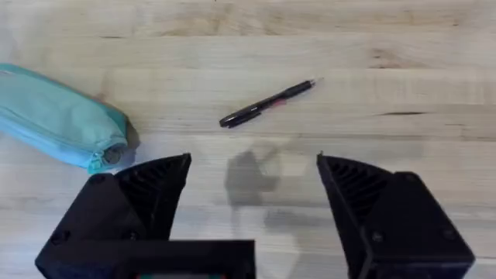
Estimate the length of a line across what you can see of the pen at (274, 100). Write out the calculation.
Actual span: about 13.5 cm
Edges: (221, 126), (316, 81)
Apparent span = sqrt((316 - 221)^2 + (126 - 81)^2) = 105 px
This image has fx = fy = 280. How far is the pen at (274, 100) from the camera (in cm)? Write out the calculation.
Depth = focal length * actual span / apparent span = 280 * 13.5 / 105 = 36.0 cm
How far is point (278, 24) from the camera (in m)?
0.382
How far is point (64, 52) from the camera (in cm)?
40.7
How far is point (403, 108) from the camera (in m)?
0.359
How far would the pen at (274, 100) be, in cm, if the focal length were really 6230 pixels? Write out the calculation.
Depth = focal length * actual span / apparent span = 6230 * 13.5 / 105 = 801.0 cm
